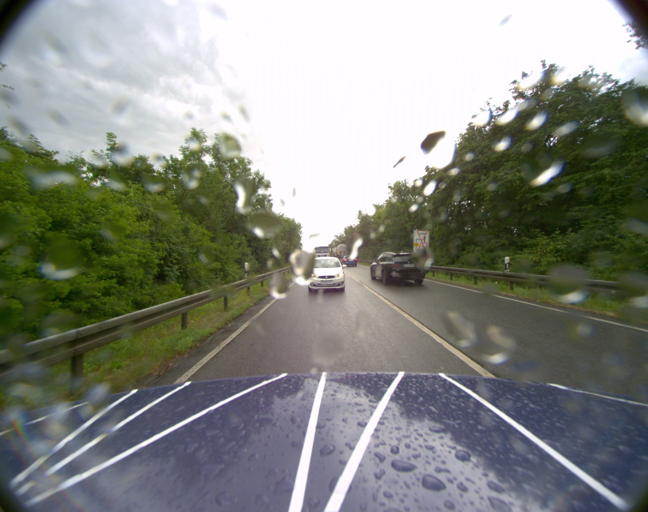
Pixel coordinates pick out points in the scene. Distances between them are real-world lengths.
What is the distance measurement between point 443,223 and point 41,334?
66.7 ft

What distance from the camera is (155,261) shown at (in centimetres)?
644

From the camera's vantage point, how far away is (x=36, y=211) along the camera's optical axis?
450cm

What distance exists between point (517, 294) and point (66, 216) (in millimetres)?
13557

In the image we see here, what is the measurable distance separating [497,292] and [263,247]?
20.1 metres

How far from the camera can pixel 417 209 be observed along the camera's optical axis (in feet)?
88.3

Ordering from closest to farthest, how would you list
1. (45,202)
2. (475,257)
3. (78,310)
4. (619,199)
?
(78,310) → (45,202) → (619,199) → (475,257)

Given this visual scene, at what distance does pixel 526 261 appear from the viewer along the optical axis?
10126 mm

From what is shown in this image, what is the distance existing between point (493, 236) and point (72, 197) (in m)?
18.9

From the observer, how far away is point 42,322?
3403 millimetres

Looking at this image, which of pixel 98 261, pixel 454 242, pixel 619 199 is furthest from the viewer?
pixel 454 242

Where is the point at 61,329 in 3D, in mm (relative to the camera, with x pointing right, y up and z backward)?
(-4159, -1115, -3594)

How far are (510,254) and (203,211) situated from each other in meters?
17.0

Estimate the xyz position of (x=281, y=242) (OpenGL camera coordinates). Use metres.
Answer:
(-7.70, 2.77, -40.39)

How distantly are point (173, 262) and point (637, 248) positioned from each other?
1510 centimetres

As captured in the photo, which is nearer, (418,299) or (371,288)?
(418,299)

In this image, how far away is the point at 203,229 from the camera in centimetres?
1190

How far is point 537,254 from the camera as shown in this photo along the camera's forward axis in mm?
9762

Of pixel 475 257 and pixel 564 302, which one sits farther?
pixel 475 257

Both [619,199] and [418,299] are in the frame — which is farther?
[619,199]

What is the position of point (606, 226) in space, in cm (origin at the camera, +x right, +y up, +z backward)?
(1007, 115, -814)

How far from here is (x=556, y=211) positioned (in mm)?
11421

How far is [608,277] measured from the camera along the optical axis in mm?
7258
